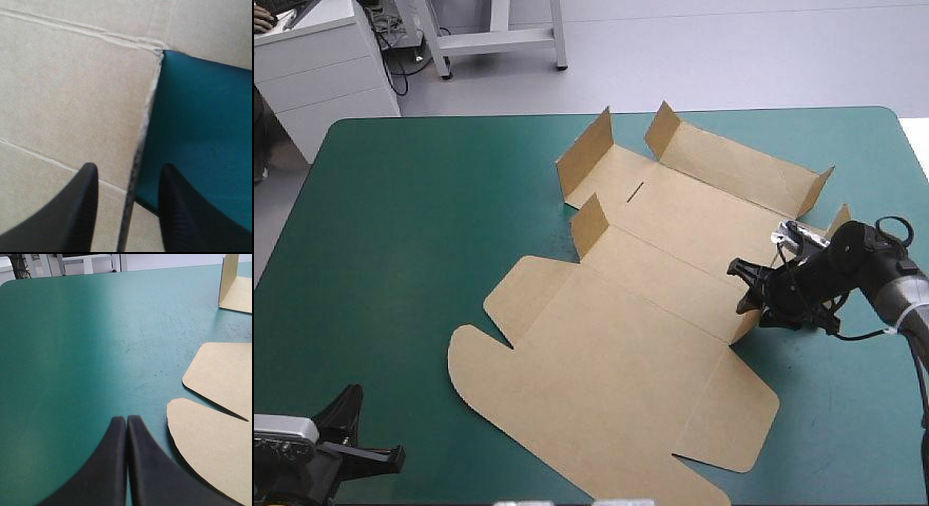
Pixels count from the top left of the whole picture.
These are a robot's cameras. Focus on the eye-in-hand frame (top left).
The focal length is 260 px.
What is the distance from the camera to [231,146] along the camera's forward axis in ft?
0.466

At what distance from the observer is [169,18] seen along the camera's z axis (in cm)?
13.0

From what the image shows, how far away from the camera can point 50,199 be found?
0.214 m

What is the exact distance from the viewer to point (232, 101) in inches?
5.26

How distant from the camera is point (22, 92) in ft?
0.607

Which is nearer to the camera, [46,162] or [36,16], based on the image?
[36,16]

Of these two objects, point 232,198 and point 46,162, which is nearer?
point 232,198

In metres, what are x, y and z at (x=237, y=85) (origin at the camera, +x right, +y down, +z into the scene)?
(0.056, -0.020, 0.130)

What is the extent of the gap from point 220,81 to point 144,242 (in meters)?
0.127

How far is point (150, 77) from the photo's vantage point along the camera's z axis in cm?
14.5

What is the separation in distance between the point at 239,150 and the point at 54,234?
0.109 m

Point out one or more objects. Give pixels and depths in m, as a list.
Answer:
- teal-green cover (220,132): 0.141 m

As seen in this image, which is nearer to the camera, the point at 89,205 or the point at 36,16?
the point at 89,205

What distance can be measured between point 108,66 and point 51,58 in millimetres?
41

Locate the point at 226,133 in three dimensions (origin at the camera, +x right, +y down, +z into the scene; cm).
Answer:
(5.4, 0.4, 14.1)

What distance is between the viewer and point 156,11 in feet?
0.431

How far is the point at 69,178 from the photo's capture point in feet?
0.651

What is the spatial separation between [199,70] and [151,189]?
0.083m
